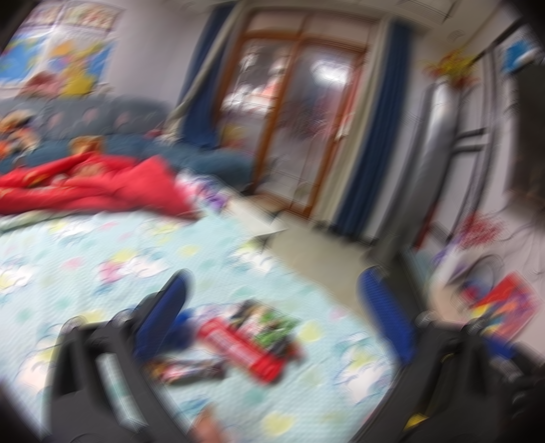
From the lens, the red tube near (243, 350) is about 184 mm away.
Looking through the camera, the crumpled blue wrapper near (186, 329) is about 210 mm away.
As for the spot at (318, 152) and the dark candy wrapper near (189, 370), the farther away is the spot at (318, 152).
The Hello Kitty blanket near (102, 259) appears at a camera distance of 248 mm.
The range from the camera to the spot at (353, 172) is 1837 mm.
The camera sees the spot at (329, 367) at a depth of 207 mm.
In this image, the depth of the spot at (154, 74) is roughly 2235 mm.
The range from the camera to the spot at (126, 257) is 277 mm.
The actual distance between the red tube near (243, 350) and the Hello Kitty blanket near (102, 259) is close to 257 mm.
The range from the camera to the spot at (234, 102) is 2455 mm.
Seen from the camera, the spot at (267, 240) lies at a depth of 946 mm.
